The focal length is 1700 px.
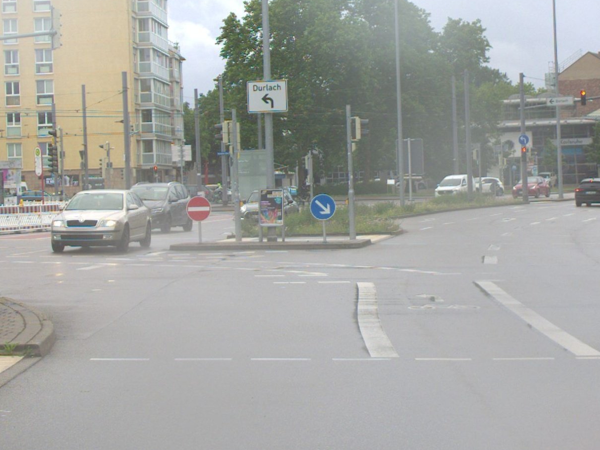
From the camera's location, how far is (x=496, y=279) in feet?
87.3

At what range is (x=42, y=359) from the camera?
14.9 meters

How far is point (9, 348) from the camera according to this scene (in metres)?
15.0

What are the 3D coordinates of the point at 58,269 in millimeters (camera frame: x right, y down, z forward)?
(-4323, 796, 30376)

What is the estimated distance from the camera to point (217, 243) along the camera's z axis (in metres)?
39.5

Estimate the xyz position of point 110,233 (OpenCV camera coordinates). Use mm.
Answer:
(-4403, 200, 39519)

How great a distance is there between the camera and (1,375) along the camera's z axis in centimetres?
1369

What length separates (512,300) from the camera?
2228 centimetres

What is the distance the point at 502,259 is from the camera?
3270 centimetres

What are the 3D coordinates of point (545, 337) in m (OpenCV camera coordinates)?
(2.45, 1.12, 17.18)

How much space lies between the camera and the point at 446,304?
70.7ft

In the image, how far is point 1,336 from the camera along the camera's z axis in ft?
51.9
